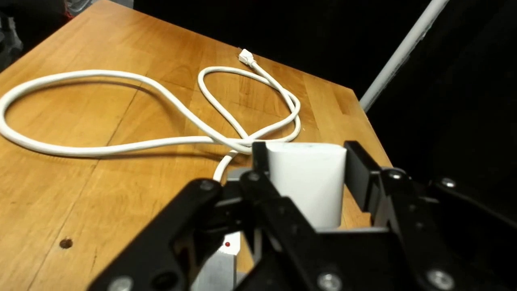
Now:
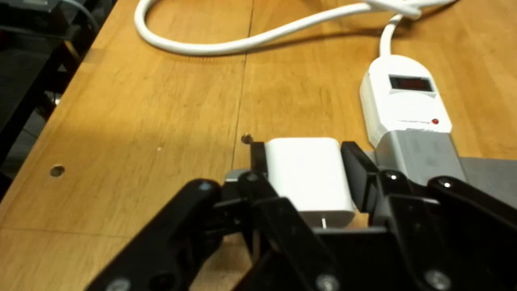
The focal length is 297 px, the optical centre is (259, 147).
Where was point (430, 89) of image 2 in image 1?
hidden
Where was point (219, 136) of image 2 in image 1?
[37, 238]
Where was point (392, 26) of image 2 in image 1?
[230, 157]
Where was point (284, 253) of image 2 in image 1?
on the gripper
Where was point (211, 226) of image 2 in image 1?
on the gripper
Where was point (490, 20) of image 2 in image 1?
hidden
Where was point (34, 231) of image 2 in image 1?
out of view
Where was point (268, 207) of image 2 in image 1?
on the gripper
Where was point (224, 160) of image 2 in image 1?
[33, 263]
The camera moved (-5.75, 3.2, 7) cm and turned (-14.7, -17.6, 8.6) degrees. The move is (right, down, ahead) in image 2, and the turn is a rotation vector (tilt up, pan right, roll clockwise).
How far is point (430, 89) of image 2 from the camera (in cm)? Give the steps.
Match in image 1: hidden, so can't triangulate
Depth ≈ 21.6 cm
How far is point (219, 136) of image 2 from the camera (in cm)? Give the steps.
Match in image 1: (37, 238)
Lens distortion: small
With the camera's turn undone = (37, 238) rotated by (14.7, 17.6, -8.6) degrees = (170, 172)
Shift in x = 170 − 219 = -49 px
Pixels from centre = 170 − 259 = -89 px
Depth = (focal length × move right − pixels from centre × move ahead) ÷ shift = (297 × (-5.75) − (-89) × 7) ÷ (-49) = (-1707.75 − (-623)) ÷ (-49) = -1084.75 ÷ (-49) = 22.1 cm
